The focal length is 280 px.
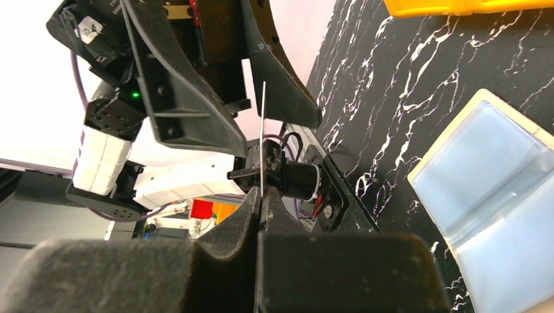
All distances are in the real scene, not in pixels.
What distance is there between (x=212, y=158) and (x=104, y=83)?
0.200 meters

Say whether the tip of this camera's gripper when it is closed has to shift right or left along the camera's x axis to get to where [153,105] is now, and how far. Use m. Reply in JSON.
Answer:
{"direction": "left", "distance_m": 0.075}

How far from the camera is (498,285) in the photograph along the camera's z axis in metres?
0.176

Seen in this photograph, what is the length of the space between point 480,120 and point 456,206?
69 millimetres

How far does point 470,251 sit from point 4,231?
3.679 metres

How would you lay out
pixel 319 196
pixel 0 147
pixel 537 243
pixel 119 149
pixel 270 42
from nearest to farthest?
pixel 537 243
pixel 270 42
pixel 119 149
pixel 319 196
pixel 0 147

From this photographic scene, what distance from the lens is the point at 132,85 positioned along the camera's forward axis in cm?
29.2

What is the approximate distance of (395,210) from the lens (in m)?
0.298

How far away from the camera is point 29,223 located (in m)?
2.707

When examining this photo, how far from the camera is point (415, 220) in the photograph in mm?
270

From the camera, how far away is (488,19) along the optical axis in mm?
238

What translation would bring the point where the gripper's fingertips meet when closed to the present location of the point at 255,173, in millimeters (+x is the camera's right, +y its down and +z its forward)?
(-24, 3, 260)

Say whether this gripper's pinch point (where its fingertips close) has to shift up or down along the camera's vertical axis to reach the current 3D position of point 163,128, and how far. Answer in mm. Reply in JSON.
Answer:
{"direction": "up", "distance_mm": 39}

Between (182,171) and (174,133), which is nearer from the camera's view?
(174,133)

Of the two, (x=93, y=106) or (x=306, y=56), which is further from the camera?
(x=306, y=56)

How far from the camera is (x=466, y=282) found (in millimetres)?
198

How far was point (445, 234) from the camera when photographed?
0.742 feet

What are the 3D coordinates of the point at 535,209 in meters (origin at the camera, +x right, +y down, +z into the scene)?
(0.158, 0.031, 0.172)

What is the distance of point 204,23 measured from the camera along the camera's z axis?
201 mm

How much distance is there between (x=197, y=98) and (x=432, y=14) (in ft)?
0.779

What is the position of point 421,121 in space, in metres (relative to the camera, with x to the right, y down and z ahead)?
(0.147, -0.039, 0.289)

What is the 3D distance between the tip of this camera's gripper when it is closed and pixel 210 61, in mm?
113

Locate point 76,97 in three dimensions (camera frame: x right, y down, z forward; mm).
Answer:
(-447, -138, 623)

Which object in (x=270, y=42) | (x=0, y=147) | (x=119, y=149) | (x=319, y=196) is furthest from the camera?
(x=0, y=147)

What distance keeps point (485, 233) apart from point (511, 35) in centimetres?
15.3

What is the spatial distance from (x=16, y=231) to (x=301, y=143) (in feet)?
11.046

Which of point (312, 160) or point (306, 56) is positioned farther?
point (306, 56)
